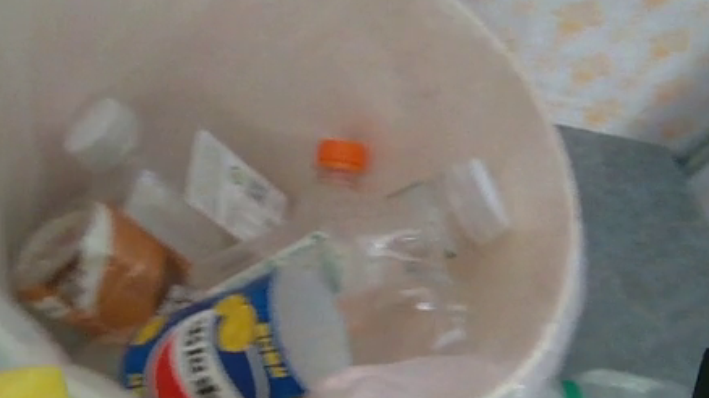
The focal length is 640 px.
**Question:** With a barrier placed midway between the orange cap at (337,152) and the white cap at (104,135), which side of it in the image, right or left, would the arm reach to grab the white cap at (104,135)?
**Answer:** left

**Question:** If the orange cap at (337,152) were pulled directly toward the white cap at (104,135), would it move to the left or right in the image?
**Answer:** left

